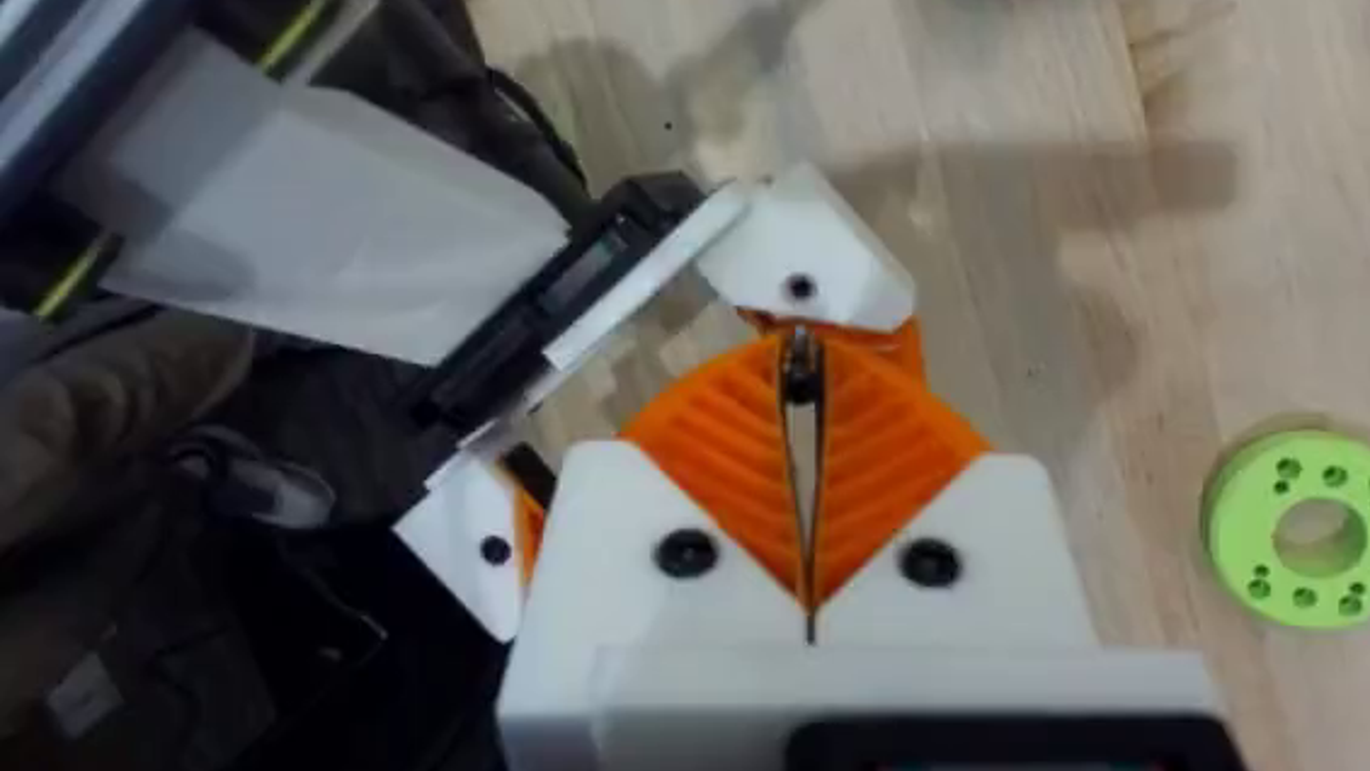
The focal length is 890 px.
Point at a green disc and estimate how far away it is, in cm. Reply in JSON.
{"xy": [1317, 585], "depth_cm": 39.2}
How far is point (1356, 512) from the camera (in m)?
0.384
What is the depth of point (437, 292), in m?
0.228
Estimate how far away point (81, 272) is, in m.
0.156
